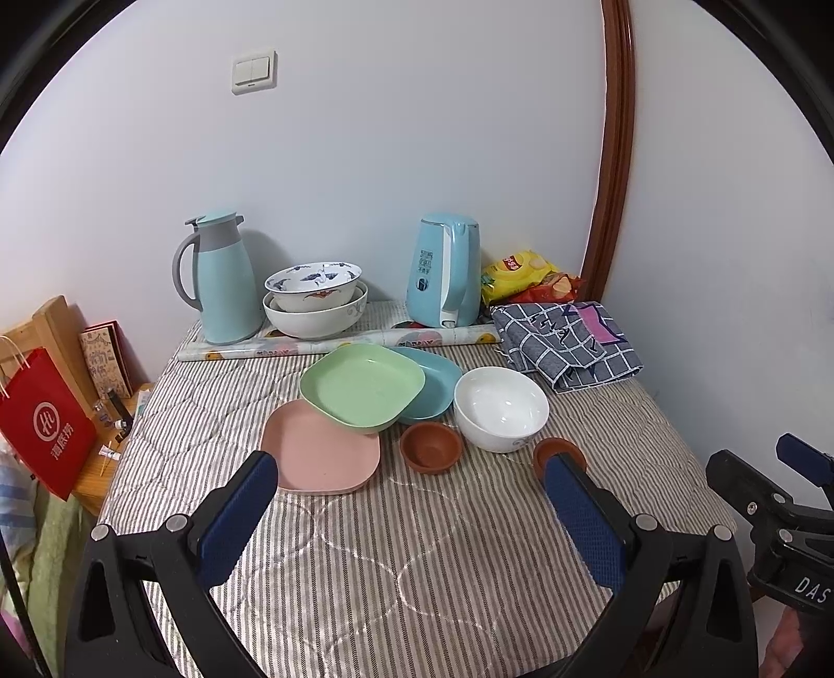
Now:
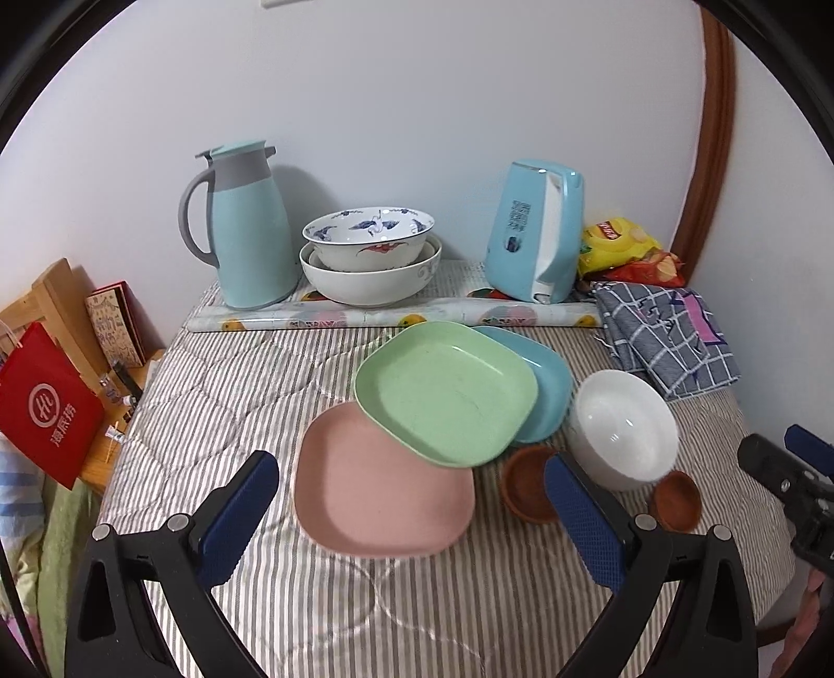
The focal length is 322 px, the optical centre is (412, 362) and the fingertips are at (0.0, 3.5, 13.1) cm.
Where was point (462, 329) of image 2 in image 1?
[376, 348]
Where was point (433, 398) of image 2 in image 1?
[354, 393]
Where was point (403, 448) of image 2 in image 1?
[334, 424]
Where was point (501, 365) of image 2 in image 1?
[401, 368]
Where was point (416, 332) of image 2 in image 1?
[342, 351]
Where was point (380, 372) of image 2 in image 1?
[318, 379]
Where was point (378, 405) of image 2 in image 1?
[317, 400]
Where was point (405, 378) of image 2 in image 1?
[335, 382]
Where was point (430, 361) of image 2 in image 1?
[352, 370]
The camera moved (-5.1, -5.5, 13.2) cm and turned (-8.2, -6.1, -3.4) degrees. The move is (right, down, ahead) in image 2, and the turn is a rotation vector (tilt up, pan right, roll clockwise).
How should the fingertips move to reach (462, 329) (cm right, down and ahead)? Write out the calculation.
Same point in image 1: (376, 348)
Lens distortion: small
Without the rotation = (376, 348) rotated by (8.2, 6.1, 3.4) degrees = (412, 300)
Disparity in x = 412 - 462 = -50 px
Pixels from centre = 412 - 412 = 0 px
Depth = (focal length * move right - pixels from centre * move ahead) / disparity = (322 * (-5.1) - 0 * 13.2) / (-50) = (-1642.2 - 0) / (-50) = -1642.2 / (-50) = 32.8 cm
Right of the camera = (x - centre x) * depth / focal length = (462 - 412) * 32.8 / 322 = 5.1 cm
Down from the camera = (y - centre y) * depth / focal length = (329 - 362) * 32.8 / 322 = -3.4 cm
From the fingertips = (right, down, depth) - fingertips = (5.1, -3.4, 32.8) - (0.0, 3.5, 13.1) = (5.1, -6.9, 19.7) cm
Between the fingers? no
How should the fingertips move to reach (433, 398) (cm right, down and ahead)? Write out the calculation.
Same point in image 1: (354, 393)
Lens distortion: small
Without the rotation = (354, 393) rotated by (8.2, 6.1, 3.4) degrees = (389, 344)
Disparity in y = 344 - 398 = -54 px
Pixels from centre = 344 - 362 = -18 px
Depth = (focal length * move down - pixels from centre * move ahead) / disparity = (322 * (-5.5) - (-18) * 13.2) / (-54) = (-1771 - (-237.6)) / (-54) = -1533.4 / (-54) = 28.4 cm
Right of the camera = (x - centre x) * depth / focal length = (433 - 412) * 28.4 / 322 = 1.9 cm
Down from the camera = (y - centre y) * depth / focal length = (398 - 362) * 28.4 / 322 = 3.2 cm
From the fingertips = (right, down, depth) - fingertips = (1.9, 3.2, 28.4) - (0.0, 3.5, 13.1) = (1.9, -0.3, 15.3) cm
Between the fingers? no
